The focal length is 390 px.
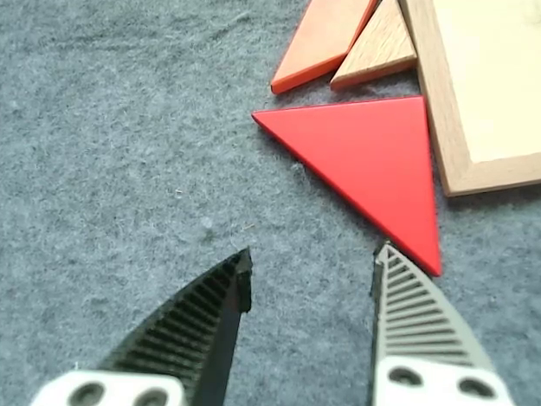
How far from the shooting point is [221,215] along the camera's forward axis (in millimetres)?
165

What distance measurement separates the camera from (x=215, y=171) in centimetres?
17.0

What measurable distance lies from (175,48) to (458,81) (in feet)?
0.411

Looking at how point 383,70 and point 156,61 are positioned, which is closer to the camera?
point 383,70

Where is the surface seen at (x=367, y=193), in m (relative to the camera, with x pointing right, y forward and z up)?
(0.036, 0.145, 0.004)

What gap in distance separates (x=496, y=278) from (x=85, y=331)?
0.540ft

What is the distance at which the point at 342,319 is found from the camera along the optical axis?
147mm

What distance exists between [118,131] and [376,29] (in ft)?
0.404

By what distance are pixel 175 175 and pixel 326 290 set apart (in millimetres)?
82

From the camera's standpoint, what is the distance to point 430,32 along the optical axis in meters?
0.153

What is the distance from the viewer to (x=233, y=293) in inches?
4.48

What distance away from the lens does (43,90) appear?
0.199 m

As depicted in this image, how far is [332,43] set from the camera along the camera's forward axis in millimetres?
160

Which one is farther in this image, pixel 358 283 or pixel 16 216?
pixel 16 216

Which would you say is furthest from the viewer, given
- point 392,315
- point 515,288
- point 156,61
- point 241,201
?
point 156,61

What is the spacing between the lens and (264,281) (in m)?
0.156

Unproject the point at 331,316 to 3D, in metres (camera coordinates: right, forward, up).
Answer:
(0.023, 0.148, -0.043)

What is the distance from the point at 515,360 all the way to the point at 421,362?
79 millimetres

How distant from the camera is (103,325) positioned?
167mm

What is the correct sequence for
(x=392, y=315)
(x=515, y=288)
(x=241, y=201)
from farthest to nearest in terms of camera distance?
1. (x=241, y=201)
2. (x=515, y=288)
3. (x=392, y=315)

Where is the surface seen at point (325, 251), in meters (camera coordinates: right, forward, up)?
(0.021, 0.153, -0.019)

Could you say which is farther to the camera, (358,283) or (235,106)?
(235,106)
